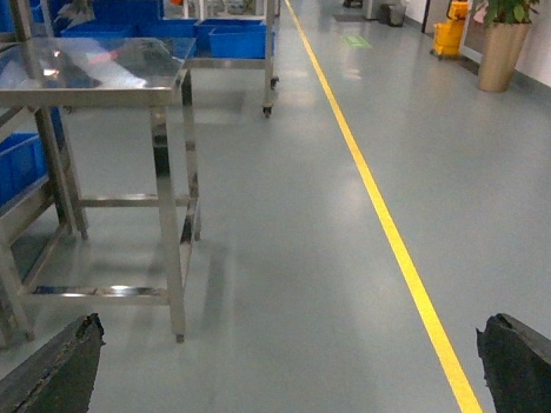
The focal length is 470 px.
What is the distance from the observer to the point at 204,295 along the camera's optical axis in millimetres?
1621

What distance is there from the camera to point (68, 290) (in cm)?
132.4

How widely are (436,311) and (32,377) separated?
167.1 cm

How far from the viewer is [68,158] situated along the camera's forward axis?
5.635 feet

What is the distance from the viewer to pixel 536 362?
0.086 meters

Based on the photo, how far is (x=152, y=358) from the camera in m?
1.362

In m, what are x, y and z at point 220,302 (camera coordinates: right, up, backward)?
(-0.187, -0.329, -1.593)

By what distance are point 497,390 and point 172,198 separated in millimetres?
1111

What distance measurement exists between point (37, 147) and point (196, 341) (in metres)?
1.009

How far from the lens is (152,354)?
137.1 centimetres

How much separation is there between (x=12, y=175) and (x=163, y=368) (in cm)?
87.8

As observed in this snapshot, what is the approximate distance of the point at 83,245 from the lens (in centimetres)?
186.0

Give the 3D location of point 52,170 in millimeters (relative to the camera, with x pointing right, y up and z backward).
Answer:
(-836, 137, -1730)

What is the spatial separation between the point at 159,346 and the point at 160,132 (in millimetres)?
691

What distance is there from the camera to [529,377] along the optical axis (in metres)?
0.088

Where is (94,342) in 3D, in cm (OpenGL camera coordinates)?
(-3.7, -2.8, -9.5)

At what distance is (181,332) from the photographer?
1.399 metres
